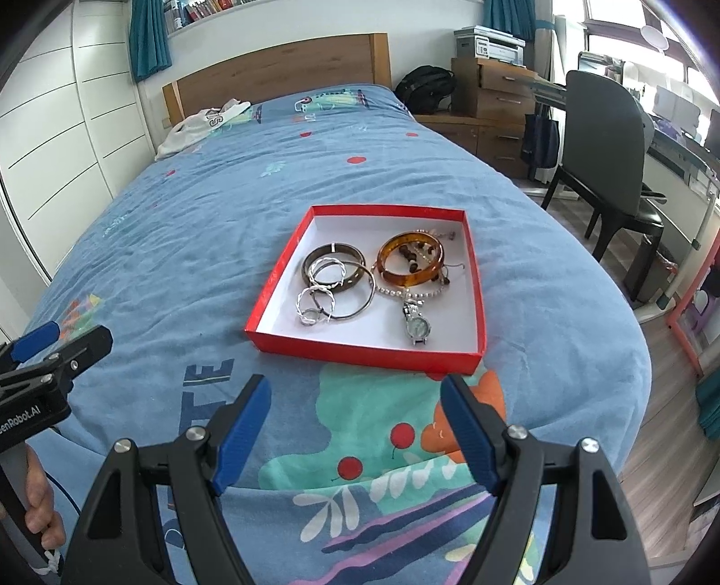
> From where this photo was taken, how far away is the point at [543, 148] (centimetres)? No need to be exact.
124 cm
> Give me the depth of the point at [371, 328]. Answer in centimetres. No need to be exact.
26 cm
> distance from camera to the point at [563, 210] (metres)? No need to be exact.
1.35 m
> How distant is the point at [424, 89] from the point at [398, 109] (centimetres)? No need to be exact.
35 cm
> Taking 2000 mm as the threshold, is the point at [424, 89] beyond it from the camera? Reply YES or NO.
NO
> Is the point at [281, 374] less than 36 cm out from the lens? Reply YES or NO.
YES
